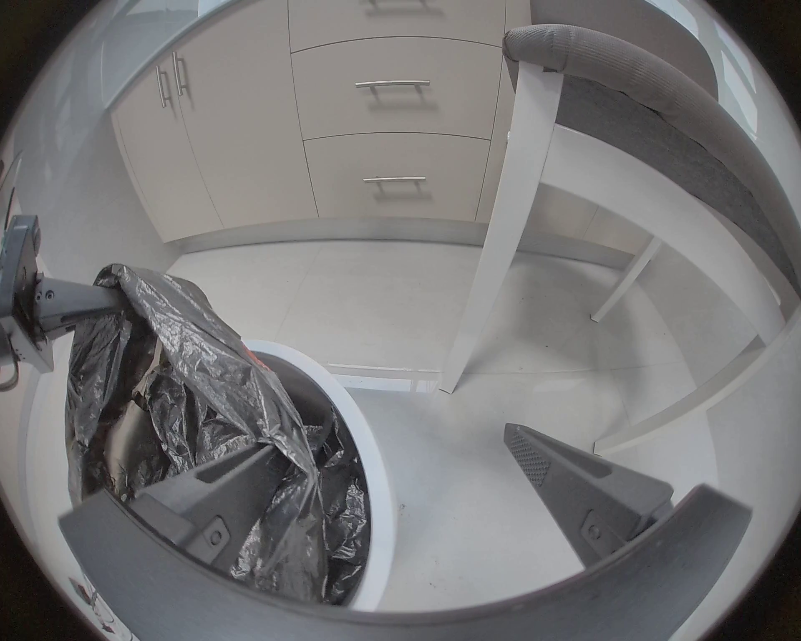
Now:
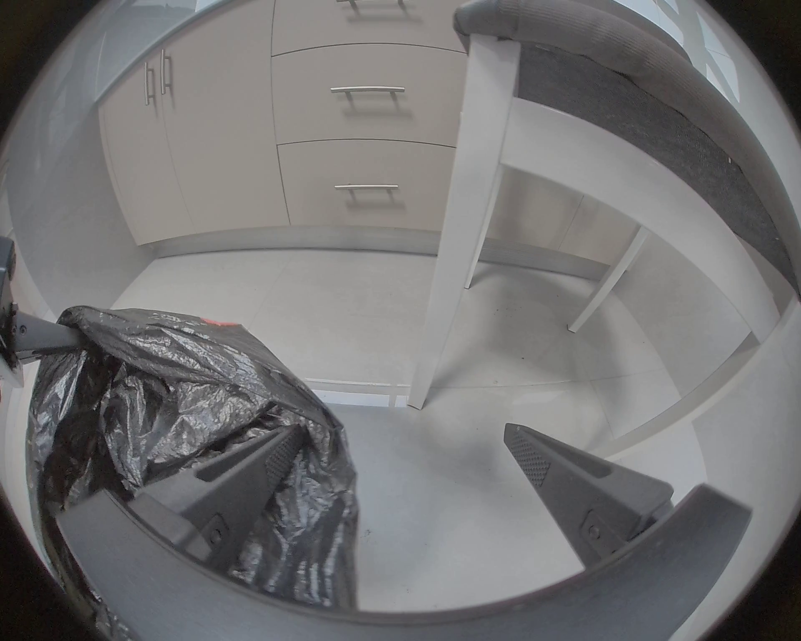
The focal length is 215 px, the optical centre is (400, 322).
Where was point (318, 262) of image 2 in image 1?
[347, 253]
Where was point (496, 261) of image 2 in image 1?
[522, 249]
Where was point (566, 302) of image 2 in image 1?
[590, 291]
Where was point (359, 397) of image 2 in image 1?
[394, 382]
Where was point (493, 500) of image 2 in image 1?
[516, 479]
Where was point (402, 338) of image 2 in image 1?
[432, 326]
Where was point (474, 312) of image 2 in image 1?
[500, 301]
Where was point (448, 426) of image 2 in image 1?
[476, 410]
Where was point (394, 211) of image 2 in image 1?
[421, 202]
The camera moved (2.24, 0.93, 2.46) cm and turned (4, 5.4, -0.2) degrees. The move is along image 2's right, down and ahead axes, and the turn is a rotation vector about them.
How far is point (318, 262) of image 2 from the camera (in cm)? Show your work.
In image 1: (347, 253)
Lens distortion: small
With the camera's turn undone = (347, 253) rotated by (-4, -5.4, 0.2) degrees = (326, 267)
Parallax in x = 326 - 318 = 8 px, too small to triangulate
Depth ≈ 61.4 cm
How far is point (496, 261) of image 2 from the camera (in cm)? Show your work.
In image 1: (522, 249)
Lens distortion: too large to triangulate
Depth ≈ 68.8 cm
